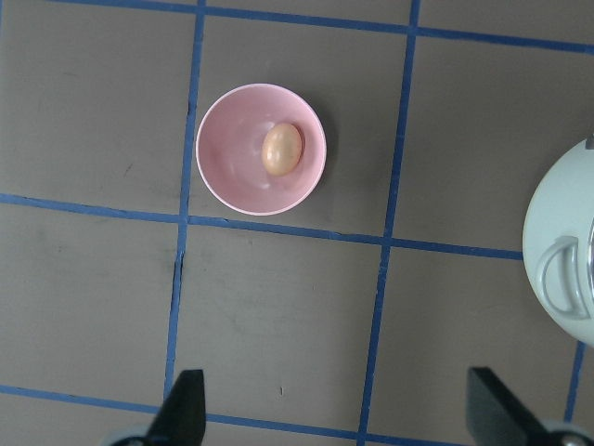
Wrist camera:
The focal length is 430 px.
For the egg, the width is 1.7 inches.
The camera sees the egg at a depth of 17.9 inches.
